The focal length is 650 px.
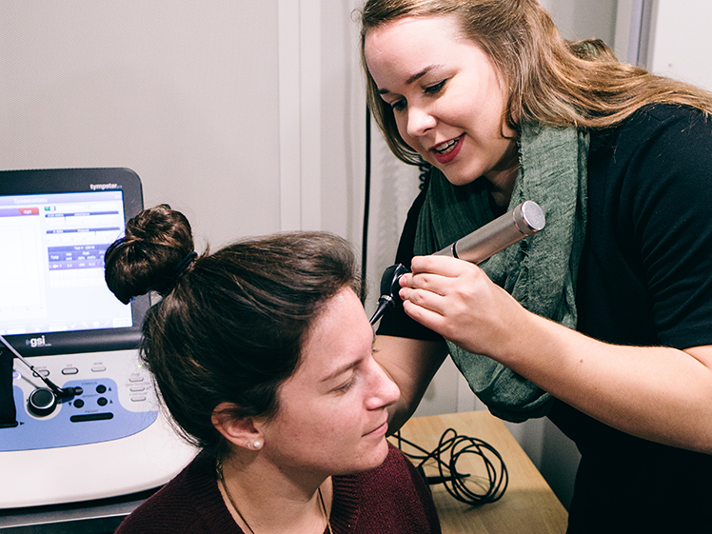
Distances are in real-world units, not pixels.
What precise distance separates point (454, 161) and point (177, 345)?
0.45 meters

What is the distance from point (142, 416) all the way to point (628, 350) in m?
0.82

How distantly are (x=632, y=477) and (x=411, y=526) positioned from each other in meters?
0.34

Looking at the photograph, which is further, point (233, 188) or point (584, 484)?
point (233, 188)

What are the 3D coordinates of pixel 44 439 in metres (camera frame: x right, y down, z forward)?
(-0.51, 0.28, 1.10)

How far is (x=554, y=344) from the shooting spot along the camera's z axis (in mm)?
744

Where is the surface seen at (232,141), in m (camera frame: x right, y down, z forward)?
(-0.29, -0.30, 1.55)

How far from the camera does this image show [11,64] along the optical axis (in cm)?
144

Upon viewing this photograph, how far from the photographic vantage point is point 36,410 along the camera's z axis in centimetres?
115

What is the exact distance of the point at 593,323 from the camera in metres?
0.92

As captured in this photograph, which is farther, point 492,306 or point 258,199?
point 258,199

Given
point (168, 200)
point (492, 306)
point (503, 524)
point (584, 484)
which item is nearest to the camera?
point (492, 306)

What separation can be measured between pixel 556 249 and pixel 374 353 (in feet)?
1.24

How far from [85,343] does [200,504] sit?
1.65 feet

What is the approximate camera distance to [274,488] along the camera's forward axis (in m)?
0.86

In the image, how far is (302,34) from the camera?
1.50 meters

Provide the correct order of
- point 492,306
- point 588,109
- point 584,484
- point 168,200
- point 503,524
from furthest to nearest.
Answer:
point 168,200 > point 503,524 > point 584,484 > point 588,109 > point 492,306

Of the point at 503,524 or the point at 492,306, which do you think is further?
the point at 503,524

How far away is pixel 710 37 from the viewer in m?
1.19

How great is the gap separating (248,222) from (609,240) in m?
0.97

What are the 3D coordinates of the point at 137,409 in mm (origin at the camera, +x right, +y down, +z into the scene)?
(-384, 251, 1178)

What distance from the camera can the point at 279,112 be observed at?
1.55 metres

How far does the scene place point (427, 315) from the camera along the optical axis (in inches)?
29.7
